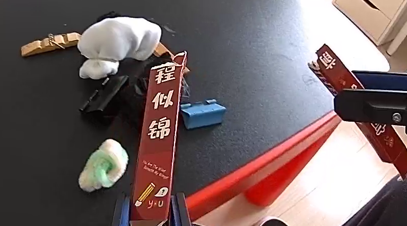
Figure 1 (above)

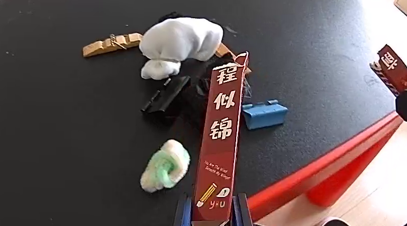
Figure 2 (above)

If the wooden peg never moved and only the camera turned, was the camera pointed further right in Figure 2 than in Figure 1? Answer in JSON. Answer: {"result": "no"}
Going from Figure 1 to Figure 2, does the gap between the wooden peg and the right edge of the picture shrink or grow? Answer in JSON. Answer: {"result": "shrink"}
